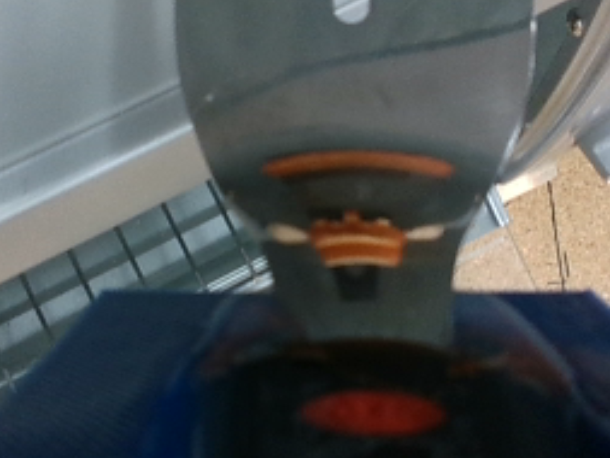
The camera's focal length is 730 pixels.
**Question:** Estimate the distance from the camera to the point at (160, 145). Answer in centimetres. A rough figure will do.
**Answer:** The point at (160, 145) sits about 15 cm away.

**Question:** Camera-to-point at (8, 109) range (centimetres)? A rough figure will do.
**Answer:** 15 cm.

**Question:** Give me the range from the camera to the point at (97, 280). Answer in centimetres. A rough figure will do.
**Answer:** Roughly 26 cm.

**Question:** If you stretched a string from the point at (570, 273) straight to the point at (114, 273), how long would it be (centimetres)? A rough figure will do.
**Answer:** Around 26 cm.

**Question:** For this image, determine the depth of the point at (603, 290). Answer in centimetres. A rough figure will do.
**Answer:** The point at (603, 290) sits about 41 cm away.

**Question:** What's the straight distance from the point at (8, 109) over to the point at (97, 280) (centimetres)? A rough figure will do.
**Answer:** Straight line: 12 cm.

**Question:** Of the two, the point at (570, 273) and the point at (54, 138), which one is farther back?
**Answer:** It's the point at (570, 273).

**Question:** Checking: how far is the point at (603, 290) from the point at (160, 145) (centimetres)? A rough figure will do.
**Answer:** My estimate is 32 cm.

